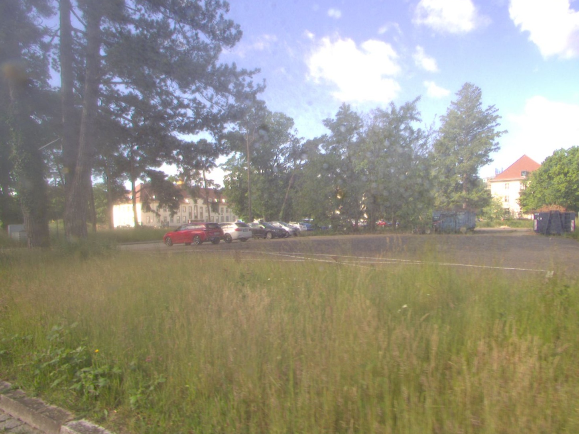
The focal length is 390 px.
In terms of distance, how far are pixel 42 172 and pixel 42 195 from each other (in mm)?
920

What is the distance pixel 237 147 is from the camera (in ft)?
67.0

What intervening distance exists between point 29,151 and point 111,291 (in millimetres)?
13111

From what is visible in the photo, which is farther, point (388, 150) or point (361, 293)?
point (388, 150)

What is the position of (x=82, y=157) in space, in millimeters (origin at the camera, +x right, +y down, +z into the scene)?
(-7914, -2182, 15492)

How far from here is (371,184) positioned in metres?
30.3

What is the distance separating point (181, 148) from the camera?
1897 cm

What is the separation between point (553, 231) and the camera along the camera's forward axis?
2594 centimetres

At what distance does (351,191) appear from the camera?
3324 cm

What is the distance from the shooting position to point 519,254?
46.7 ft

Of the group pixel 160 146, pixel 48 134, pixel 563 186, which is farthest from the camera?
pixel 563 186

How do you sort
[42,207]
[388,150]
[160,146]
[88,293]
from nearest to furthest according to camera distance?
[88,293], [42,207], [160,146], [388,150]

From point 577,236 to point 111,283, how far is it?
26.9m

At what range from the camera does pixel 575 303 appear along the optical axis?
3.72 m

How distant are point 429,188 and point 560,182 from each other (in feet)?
158

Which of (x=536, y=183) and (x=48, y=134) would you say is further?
(x=536, y=183)

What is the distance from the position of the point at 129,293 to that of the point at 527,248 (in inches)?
674

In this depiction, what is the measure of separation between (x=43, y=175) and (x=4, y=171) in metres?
34.9

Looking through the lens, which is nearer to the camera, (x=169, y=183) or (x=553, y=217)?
(x=553, y=217)

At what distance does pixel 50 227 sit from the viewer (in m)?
15.5

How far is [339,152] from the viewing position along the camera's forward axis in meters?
30.8

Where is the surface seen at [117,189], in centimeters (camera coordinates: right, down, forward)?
(-3481, -527, 8153)

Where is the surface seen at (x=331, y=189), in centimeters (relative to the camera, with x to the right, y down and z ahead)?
(319, -193, 2920)
